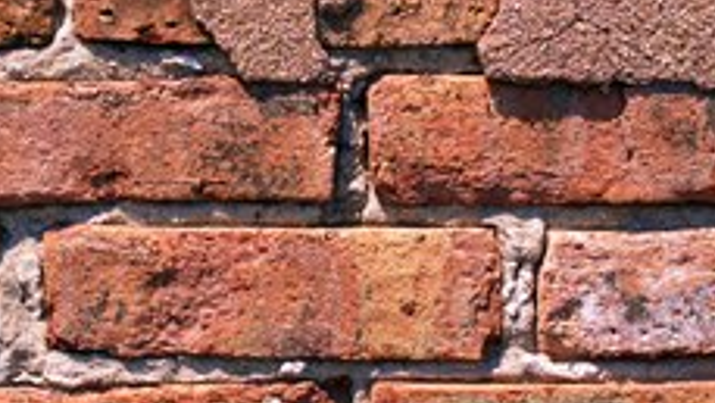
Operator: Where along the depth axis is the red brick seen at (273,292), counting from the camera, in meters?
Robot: About 1.254m
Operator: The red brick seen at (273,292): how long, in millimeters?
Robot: About 205mm
